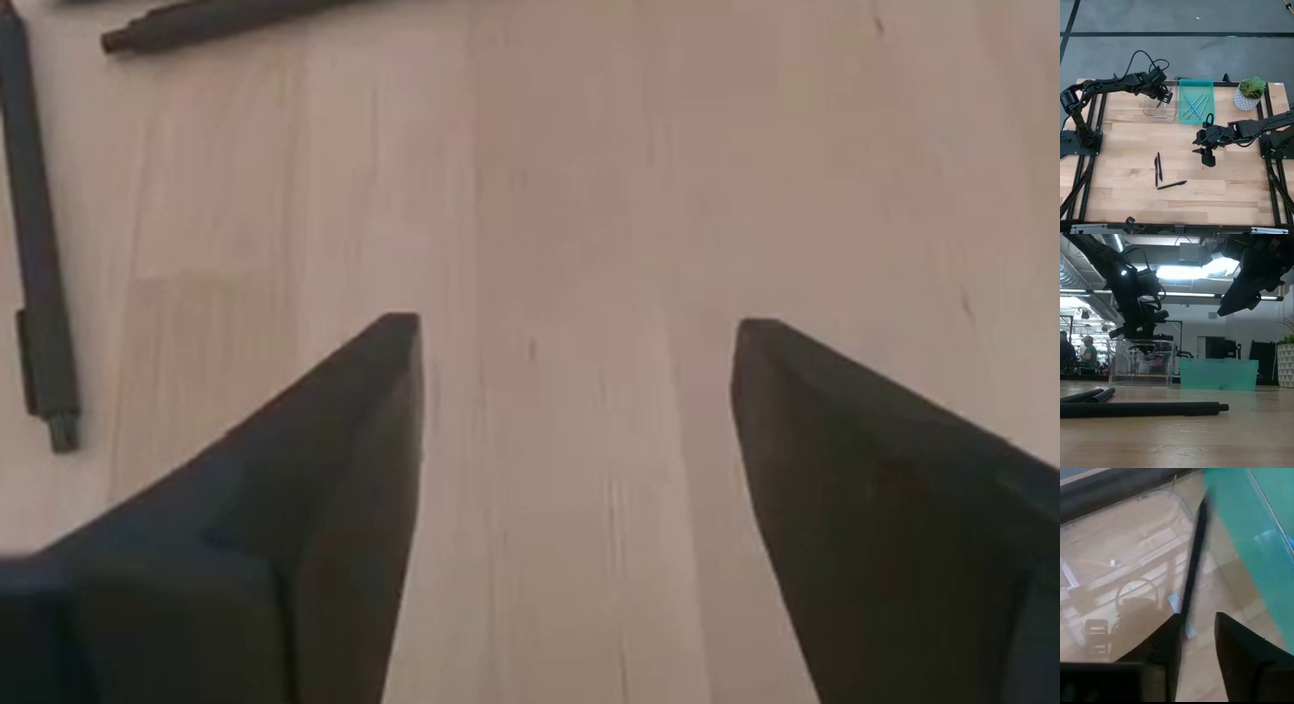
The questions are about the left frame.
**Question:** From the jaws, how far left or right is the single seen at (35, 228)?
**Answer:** 5.4 inches left

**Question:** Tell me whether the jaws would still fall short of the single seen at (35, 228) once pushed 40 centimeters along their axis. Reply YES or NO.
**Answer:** NO

